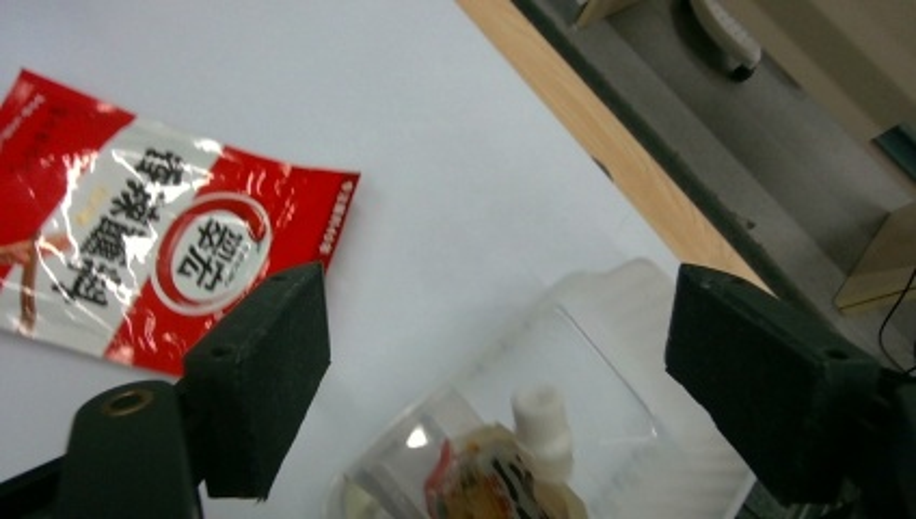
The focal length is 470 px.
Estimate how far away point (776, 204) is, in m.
1.431
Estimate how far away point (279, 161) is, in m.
0.337
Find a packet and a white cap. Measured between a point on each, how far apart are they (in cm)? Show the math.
Packet: pixel (154, 219), depth ~ 28.9 cm
White cap: pixel (539, 409), depth ~ 14.9 cm
Gap across the image ~ 22.5 cm
Depth gap = 28.9 - 14.9 = 14.0 cm
Total distance = sqrt(gap across the image**2 + depth gap**2) = sqrt(22.5**2 + 14.0**2) = 26.5 cm
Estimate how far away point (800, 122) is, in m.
1.644
